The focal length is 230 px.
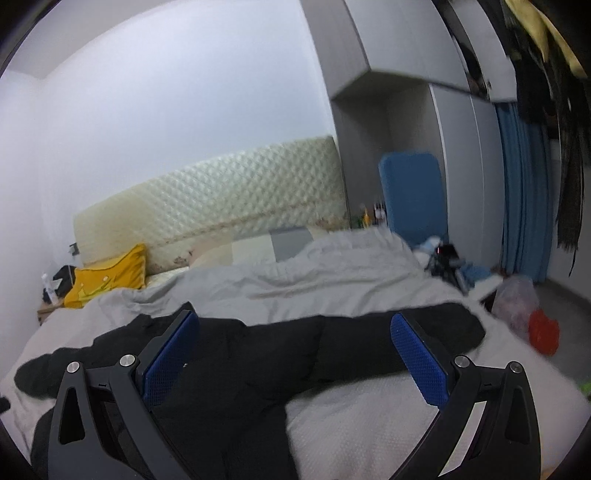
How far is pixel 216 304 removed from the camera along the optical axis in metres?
0.641

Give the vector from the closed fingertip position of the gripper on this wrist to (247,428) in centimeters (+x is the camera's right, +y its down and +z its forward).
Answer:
(-6.4, 21.1, 10.1)

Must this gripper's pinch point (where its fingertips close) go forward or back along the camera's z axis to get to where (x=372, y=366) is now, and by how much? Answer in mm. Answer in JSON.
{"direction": "forward", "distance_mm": 163}

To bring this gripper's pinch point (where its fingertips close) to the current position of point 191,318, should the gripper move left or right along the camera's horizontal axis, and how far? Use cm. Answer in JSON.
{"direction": "left", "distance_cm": 5.2}

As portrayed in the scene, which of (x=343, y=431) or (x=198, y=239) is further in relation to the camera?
(x=198, y=239)

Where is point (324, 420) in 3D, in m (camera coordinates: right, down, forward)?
(0.048, 0.265, 0.268)

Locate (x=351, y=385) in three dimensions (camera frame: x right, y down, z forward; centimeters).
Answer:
(9.7, 23.3, 32.0)

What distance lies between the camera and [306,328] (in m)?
0.369

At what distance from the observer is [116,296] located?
62.6 centimetres

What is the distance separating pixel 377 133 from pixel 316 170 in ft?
1.510

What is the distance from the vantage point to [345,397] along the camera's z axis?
30.1 cm

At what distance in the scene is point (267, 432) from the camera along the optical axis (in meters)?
0.232

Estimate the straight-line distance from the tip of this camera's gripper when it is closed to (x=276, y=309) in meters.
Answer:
0.466

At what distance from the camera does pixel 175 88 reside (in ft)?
3.069

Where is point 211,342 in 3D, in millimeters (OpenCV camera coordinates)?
(-161, 190, 400)

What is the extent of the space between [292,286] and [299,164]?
2.287 ft

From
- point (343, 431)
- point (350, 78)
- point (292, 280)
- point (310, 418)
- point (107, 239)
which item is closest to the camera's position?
point (343, 431)

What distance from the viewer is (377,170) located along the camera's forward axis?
3.959 feet

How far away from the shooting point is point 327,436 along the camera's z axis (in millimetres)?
240

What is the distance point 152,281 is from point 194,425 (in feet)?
3.193

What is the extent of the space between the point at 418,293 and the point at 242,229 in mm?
875

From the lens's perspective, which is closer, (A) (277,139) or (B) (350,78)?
(B) (350,78)

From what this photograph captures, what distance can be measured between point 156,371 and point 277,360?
0.294 meters

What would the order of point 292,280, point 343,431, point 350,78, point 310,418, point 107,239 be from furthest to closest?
1. point 107,239
2. point 350,78
3. point 292,280
4. point 310,418
5. point 343,431

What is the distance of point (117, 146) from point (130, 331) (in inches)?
45.18

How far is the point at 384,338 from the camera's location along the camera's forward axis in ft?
1.002

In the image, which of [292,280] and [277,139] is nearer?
[292,280]
